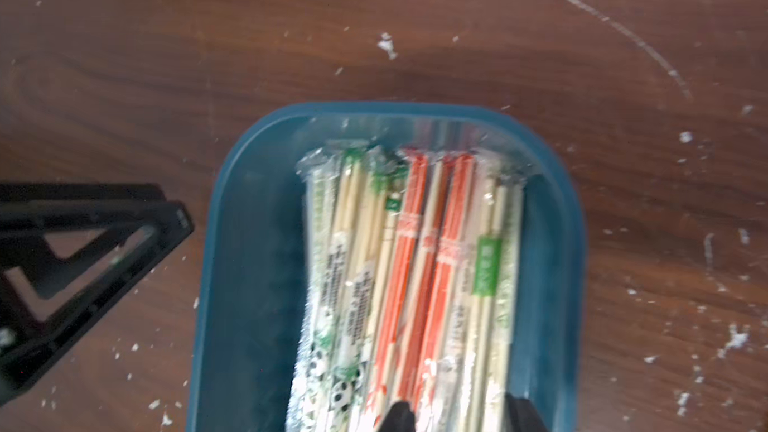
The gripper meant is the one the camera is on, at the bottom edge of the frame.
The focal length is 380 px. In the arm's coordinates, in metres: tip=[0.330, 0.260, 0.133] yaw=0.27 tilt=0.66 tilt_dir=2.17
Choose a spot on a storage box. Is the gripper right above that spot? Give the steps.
Storage box: at (241, 279)
Where the gripper would land: (500, 350)
Error right in the picture ≈ -0.129 m
Error up in the picture ≈ 0.034 m
Picture right, in the arm's axes = (cos(yaw), sin(yaw)) = (cos(0.27), sin(0.27)) = (0.964, 0.267)
Picture up, in the arm's axes = (-sin(yaw), cos(yaw)) = (-0.267, 0.964)
Move = error right × picture right + error up × picture up = -0.129 × (0.964, 0.267) + 0.034 × (-0.267, 0.964) = (-0.133, -0.002) m
Goal = tip + move = (0.330, 0.260) + (-0.133, -0.002) = (0.197, 0.258) m
Distance to move = √((-0.133)² + (-0.002)²) = 0.133 m
Lined up (within 0.02 m)? 0.133 ≥ 0.02, so no
